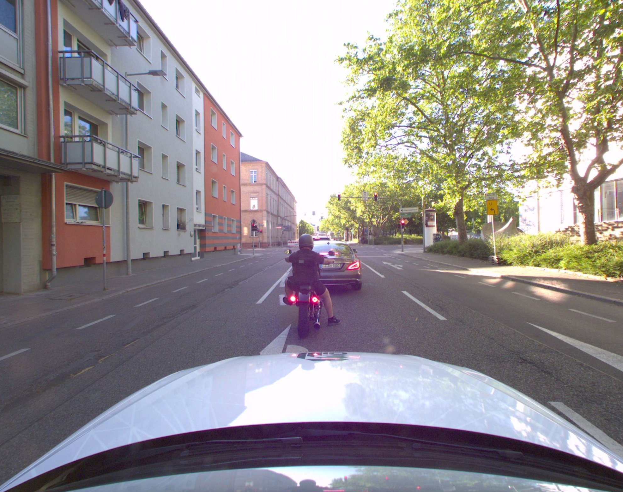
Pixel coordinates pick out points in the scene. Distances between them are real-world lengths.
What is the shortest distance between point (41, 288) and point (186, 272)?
18.3 ft

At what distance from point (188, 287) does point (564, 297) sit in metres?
10.8

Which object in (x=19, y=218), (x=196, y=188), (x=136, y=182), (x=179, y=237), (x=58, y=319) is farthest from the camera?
(x=196, y=188)

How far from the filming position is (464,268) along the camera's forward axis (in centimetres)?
1464

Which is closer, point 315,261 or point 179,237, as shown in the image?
point 315,261

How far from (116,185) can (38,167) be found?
14.0ft

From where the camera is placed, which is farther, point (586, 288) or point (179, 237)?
point (179, 237)

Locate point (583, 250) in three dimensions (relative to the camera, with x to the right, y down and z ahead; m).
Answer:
(9.45, 0.15, 10.45)

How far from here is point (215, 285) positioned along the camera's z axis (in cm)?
1083

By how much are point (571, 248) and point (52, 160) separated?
1799cm

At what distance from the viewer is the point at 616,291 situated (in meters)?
7.65

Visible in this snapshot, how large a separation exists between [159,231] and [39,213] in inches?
260

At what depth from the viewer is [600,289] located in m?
8.01

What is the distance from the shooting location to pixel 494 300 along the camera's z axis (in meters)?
7.25

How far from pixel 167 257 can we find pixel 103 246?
5.26m

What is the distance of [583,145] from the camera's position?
38.6 ft

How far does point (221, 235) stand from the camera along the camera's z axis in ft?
84.6

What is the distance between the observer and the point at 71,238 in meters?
10.5

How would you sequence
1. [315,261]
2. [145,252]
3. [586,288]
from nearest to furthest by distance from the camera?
1. [315,261]
2. [586,288]
3. [145,252]

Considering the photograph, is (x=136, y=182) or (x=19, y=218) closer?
(x=19, y=218)

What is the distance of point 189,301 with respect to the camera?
8050mm

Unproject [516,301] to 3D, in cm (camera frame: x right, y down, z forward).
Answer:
(481, 128, 714)

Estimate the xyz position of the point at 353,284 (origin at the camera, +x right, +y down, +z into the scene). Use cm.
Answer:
(120, 106, 873)
